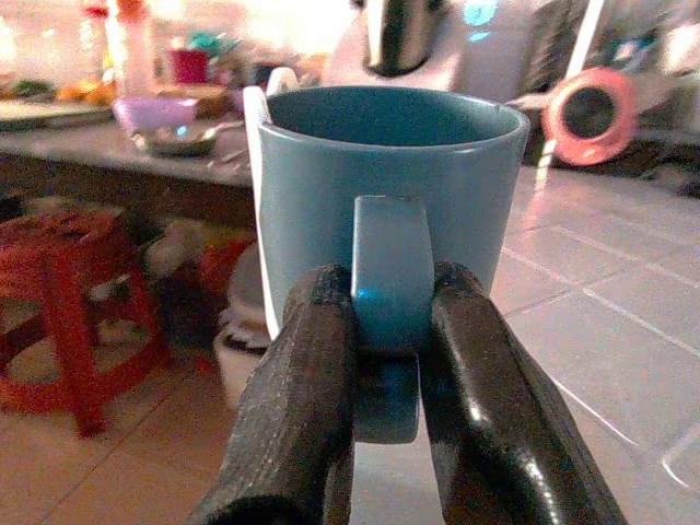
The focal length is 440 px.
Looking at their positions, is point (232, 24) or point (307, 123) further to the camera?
point (232, 24)

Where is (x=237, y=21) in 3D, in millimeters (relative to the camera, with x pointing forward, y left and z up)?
(1100, 280, 588)

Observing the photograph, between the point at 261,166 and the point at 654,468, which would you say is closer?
the point at 261,166

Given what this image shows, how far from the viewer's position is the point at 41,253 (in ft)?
2.82

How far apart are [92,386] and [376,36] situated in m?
0.92

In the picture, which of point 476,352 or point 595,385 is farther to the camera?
point 595,385

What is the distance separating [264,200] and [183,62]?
1085 mm

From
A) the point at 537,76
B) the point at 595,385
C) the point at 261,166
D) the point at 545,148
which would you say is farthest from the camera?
the point at 537,76

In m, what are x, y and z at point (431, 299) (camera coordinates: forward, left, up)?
(0.078, -0.014, -0.007)

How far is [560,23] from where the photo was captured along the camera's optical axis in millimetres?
861

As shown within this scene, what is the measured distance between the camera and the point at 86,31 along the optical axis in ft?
3.82

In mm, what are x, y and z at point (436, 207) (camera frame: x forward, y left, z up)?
(98, -19, 11)

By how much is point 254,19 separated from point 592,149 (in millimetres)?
843

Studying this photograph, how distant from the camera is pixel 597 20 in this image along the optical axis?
2.538 ft

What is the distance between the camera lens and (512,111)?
0.13m

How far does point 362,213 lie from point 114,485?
102.5 cm

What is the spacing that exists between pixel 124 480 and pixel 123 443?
0.291 ft

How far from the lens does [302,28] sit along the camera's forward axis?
1.06 meters

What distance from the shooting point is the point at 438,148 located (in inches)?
3.52

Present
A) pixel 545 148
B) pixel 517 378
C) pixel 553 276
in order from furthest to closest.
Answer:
pixel 545 148
pixel 553 276
pixel 517 378

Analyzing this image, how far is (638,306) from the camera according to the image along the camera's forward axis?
310 mm

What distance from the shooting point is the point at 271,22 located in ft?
3.54

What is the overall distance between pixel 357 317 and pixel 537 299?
0.27 meters
